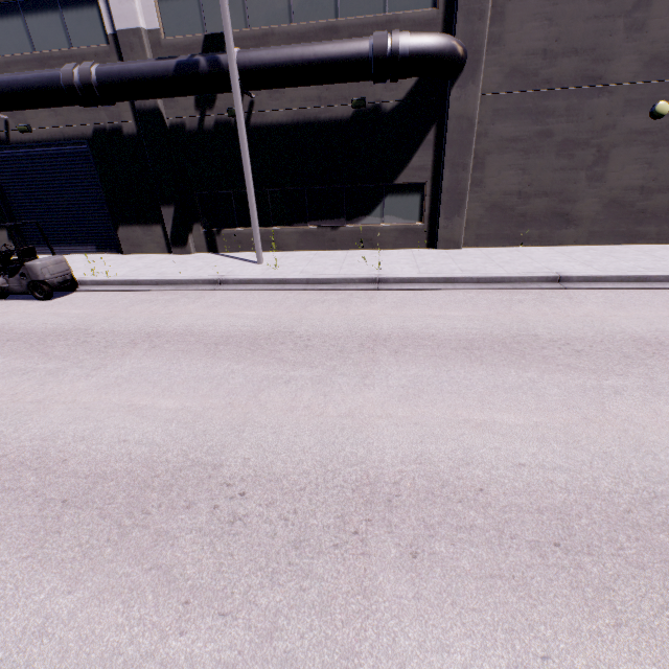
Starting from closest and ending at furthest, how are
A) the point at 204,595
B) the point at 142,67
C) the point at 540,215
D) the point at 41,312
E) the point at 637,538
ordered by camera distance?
the point at 204,595 → the point at 637,538 → the point at 41,312 → the point at 142,67 → the point at 540,215

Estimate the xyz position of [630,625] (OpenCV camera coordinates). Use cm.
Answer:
(218, 214, 246)

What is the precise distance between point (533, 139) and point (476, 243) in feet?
12.0

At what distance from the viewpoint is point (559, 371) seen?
18.1 ft

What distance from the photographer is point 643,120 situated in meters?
10.7

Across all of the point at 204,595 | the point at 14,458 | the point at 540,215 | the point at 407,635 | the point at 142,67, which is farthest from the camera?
the point at 540,215

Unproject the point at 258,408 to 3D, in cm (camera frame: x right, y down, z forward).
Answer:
(-113, 110, 498)

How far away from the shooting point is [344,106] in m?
11.5

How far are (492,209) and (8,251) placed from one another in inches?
630

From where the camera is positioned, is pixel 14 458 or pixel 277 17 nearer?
pixel 14 458

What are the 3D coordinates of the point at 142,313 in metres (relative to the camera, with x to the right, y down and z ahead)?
(-5.08, -0.57, 8.86)

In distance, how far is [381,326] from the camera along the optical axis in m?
7.41

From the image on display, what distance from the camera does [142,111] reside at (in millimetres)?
12133

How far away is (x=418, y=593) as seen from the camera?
2.71 metres

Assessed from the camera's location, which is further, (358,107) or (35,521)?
(358,107)

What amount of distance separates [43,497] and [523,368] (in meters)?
6.81

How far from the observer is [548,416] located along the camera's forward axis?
4.54 m

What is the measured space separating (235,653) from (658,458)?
15.5 ft

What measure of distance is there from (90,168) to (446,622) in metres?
18.0

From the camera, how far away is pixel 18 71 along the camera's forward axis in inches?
484

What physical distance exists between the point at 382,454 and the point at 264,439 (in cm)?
152

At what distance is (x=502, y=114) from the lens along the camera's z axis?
11.1 m

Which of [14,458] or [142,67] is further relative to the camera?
[142,67]
